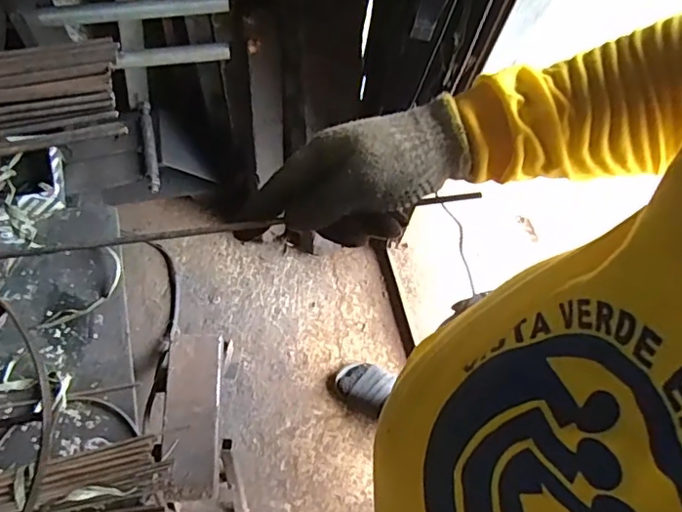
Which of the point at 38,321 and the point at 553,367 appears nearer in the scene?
the point at 553,367

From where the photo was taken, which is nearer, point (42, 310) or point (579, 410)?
point (579, 410)

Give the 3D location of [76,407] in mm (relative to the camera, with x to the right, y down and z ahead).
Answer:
(-419, 240, 847)

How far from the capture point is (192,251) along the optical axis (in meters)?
1.374

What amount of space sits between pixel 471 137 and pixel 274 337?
3.390 ft

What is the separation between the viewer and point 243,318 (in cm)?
133.8

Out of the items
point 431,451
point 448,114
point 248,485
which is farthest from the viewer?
point 248,485

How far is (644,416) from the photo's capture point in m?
0.216

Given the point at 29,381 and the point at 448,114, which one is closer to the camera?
the point at 448,114

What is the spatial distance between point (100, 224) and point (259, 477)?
651 mm

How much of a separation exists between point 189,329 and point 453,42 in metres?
0.889

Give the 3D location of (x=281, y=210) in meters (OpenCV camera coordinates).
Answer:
(-0.042, -0.032, 0.382)

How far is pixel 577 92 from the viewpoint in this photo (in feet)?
1.186

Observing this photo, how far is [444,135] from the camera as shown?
362 mm

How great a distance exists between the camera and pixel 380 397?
125.7 cm

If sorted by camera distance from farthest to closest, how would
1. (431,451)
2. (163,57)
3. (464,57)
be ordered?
(163,57)
(464,57)
(431,451)

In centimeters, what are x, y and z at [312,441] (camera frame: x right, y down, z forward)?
(-6.6, 42.2, 125.8)

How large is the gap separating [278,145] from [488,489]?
3.159 ft

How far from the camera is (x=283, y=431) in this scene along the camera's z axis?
1.256 meters

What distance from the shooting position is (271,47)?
3.229ft

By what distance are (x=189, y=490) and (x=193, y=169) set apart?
0.698 metres

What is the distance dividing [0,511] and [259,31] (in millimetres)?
864

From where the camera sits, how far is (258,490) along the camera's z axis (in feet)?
3.942
